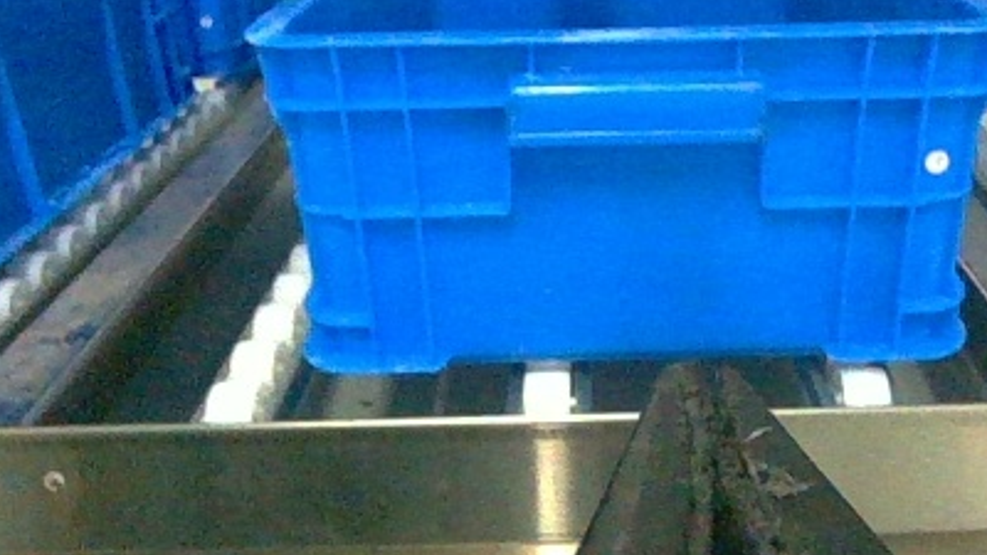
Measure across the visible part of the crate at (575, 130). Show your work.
Real span ≈ 29.2 cm
Endpoints: (290, 138), (978, 120)
Span in the image = √((978 − 290)² + (138 − 120)²) = 688 px
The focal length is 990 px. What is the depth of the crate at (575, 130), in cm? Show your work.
Distance = focal length × real span / span in the image = 990 × 29.2 / 688 = 42.0 cm
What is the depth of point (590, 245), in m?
0.441
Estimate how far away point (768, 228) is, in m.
0.439
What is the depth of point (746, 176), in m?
0.426
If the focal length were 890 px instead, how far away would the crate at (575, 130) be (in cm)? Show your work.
Distance = focal length × real span / span in the image = 890 × 29.2 / 688 = 37.8 cm
